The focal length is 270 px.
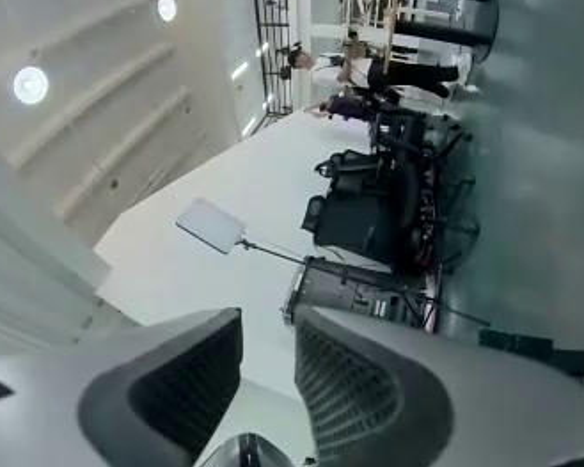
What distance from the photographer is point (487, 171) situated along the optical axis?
1477mm

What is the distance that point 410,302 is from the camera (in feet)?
6.170

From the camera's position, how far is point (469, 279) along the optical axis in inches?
58.15

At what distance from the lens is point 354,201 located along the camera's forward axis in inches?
88.08

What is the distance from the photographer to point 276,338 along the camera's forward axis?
69.09 inches

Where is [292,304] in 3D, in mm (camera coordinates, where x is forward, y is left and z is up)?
(1944, -3, -509)

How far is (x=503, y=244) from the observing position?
3.895 ft

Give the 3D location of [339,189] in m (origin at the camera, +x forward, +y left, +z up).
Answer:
(2.322, -0.424, 0.381)

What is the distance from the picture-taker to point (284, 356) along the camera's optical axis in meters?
1.679

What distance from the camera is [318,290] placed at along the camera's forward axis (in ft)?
6.532

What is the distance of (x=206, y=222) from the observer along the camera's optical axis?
5.730 feet

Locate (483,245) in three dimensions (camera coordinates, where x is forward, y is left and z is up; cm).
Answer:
(139.3, -108.3, -10.7)
